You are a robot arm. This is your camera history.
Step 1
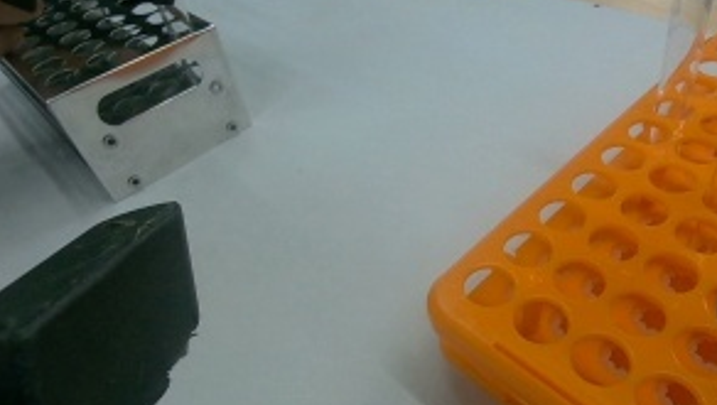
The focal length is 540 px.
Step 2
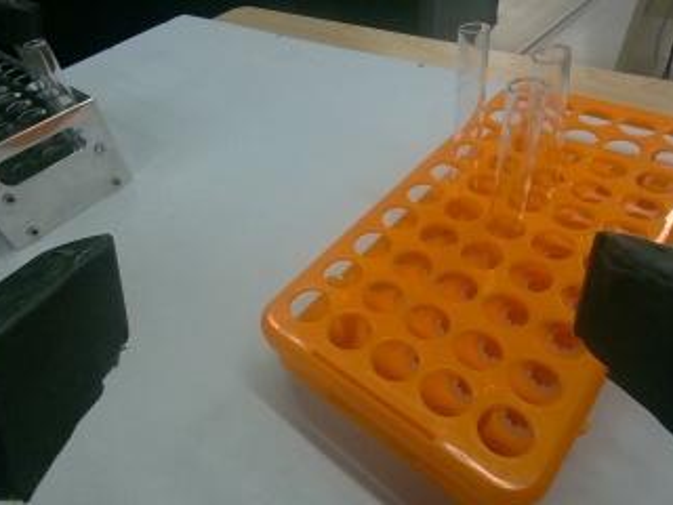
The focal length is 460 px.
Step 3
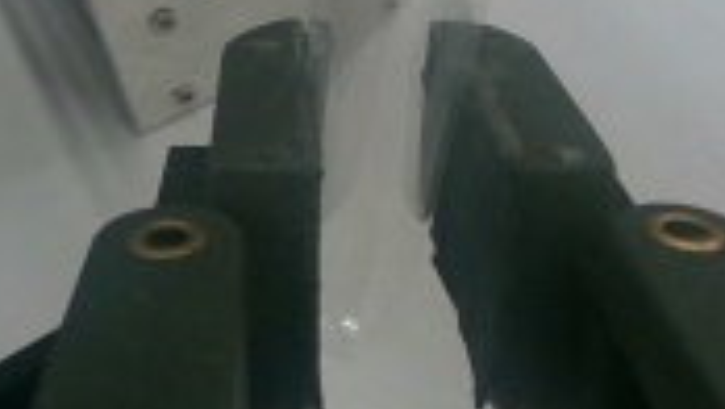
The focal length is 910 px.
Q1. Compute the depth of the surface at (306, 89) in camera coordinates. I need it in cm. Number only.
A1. 8.8

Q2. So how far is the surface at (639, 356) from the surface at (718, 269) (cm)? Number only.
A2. 1.0

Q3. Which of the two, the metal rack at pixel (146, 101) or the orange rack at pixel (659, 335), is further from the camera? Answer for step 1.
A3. metal rack

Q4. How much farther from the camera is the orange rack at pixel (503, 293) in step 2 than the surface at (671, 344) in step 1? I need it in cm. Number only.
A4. 3.9

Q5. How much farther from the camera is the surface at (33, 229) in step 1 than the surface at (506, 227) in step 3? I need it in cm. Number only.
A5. 26.1

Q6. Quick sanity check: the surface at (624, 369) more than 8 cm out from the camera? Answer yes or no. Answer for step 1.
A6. Yes

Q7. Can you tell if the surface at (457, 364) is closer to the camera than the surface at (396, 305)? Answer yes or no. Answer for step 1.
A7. Yes

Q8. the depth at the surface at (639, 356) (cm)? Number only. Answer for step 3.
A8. 7.0

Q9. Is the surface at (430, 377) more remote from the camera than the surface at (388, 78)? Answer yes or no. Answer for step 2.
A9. No

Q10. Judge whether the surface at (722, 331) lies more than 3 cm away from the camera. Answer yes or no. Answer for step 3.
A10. Yes

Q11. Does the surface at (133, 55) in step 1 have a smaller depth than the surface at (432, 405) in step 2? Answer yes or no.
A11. No

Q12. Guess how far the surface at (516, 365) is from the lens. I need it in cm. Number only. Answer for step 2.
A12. 17.3

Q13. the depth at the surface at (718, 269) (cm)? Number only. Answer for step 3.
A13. 7.3

